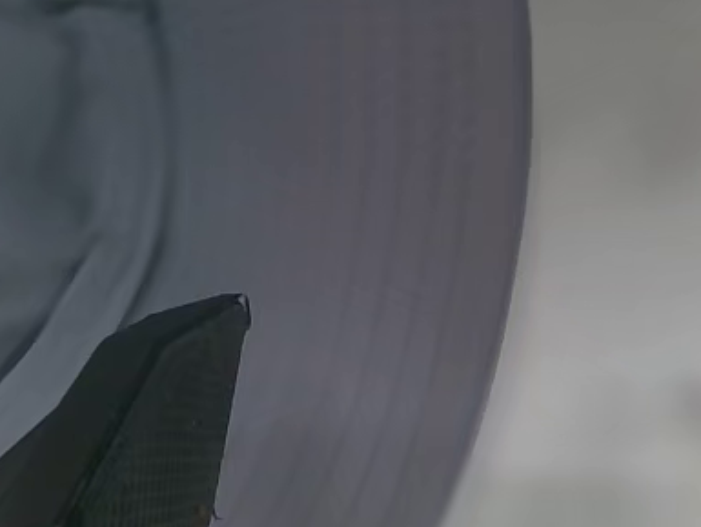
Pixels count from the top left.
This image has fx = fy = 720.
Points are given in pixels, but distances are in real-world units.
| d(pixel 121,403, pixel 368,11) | 9.3 cm |
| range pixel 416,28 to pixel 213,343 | 7.5 cm |
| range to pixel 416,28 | 13.4 cm |
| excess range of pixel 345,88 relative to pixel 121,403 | 6.8 cm |
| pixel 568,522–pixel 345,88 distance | 9.4 cm |
